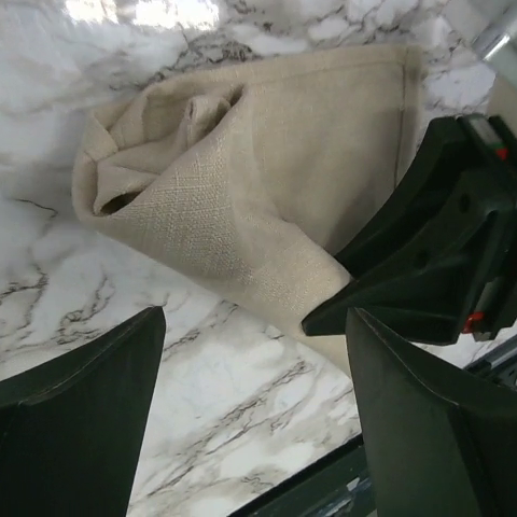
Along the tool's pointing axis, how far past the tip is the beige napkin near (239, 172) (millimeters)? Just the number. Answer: 61
